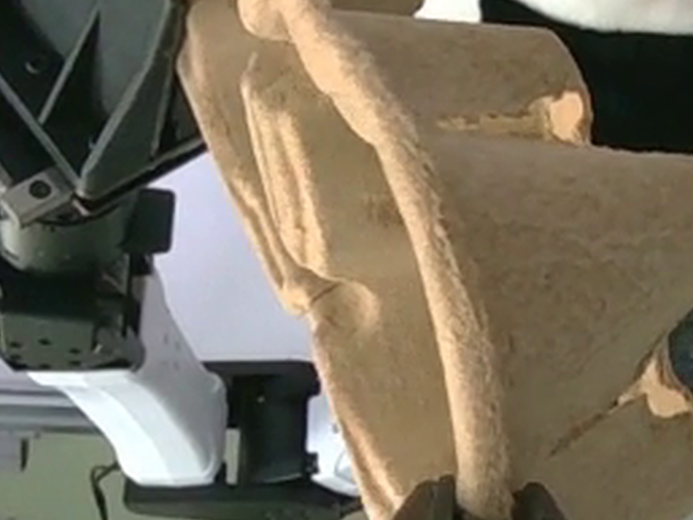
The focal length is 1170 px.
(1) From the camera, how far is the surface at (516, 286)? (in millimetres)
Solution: Approximately 138mm.
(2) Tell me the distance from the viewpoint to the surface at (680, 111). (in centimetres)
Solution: Approximately 59.9cm.
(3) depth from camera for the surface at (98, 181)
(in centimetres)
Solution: Approximately 34.0cm.
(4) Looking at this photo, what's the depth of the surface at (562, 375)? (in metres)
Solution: Approximately 0.145m.
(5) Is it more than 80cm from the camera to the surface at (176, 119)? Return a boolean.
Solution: False
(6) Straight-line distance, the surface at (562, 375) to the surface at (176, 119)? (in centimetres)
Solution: Approximately 21.0cm.
